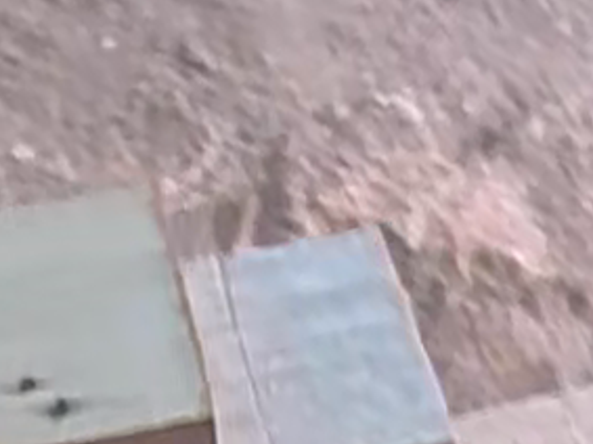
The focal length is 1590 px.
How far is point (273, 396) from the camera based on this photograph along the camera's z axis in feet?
1.927

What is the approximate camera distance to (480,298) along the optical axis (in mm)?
1522

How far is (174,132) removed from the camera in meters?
1.706

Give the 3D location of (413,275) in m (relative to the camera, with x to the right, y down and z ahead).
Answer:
(0.115, 0.052, 1.571)

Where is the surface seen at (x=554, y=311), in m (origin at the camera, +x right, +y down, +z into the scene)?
(0.240, 0.083, 1.503)

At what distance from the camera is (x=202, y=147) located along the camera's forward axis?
167.9 centimetres

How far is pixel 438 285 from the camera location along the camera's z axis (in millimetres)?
1551

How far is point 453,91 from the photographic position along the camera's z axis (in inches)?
66.06

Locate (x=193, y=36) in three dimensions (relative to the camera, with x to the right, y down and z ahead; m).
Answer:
(-0.113, -0.204, 1.747)

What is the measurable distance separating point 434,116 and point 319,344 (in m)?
1.079

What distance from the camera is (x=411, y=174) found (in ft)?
5.352

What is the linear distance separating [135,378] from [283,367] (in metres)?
0.085

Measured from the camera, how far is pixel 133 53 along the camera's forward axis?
175.2 cm

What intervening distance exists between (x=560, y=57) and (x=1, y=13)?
0.644m

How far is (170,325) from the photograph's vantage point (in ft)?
1.751
